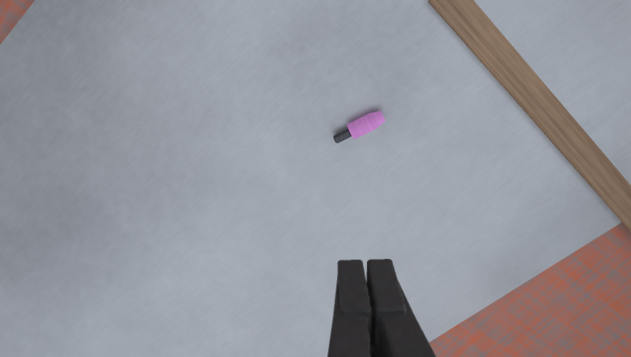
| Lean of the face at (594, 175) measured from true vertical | 90° |
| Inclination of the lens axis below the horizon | 69° |
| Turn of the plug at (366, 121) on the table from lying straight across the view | 28° |
